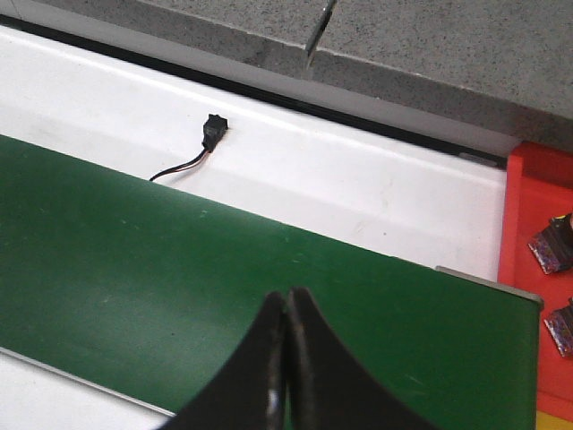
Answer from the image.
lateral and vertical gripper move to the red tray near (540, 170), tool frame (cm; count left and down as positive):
[-25.1, +5.0]
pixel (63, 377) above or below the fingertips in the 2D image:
below
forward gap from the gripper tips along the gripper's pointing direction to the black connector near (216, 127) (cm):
35.5
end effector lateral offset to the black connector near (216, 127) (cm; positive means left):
+7.1
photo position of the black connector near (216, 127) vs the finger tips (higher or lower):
higher
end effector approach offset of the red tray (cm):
31.8
